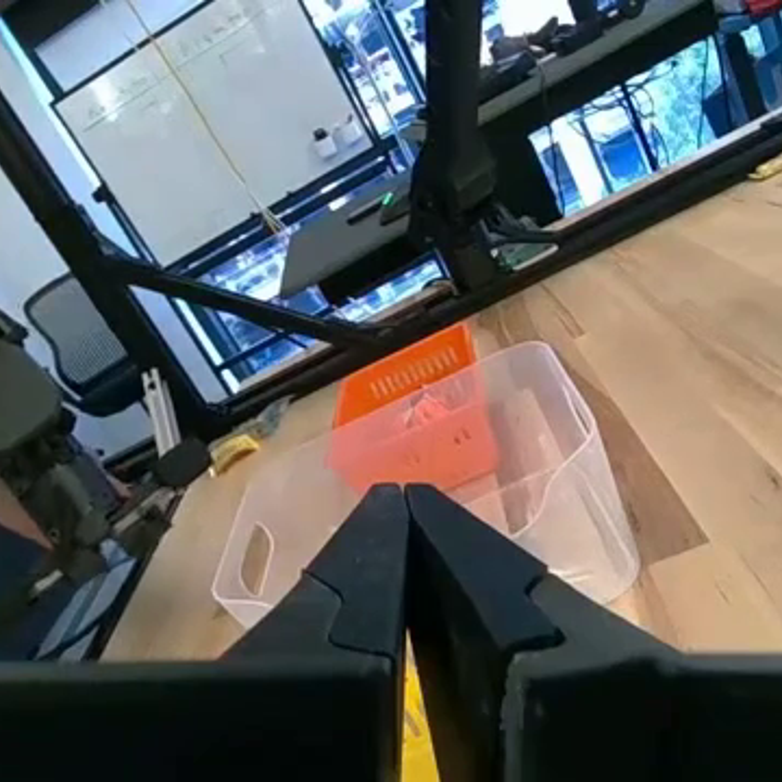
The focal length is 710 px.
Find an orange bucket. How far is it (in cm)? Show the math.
Location: (431, 444)
Endpoints: (330, 444), (484, 398)
Size in the image = √((484 - 330)² + (444 - 398)²) = 161 px
True size ≈ 9.8 cm
Distance from the camera = focal length · true size / size in the image = 710 · 9.8 / 161 = 43.2 cm
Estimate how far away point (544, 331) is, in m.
0.61
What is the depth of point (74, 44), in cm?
307.1
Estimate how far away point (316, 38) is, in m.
2.95
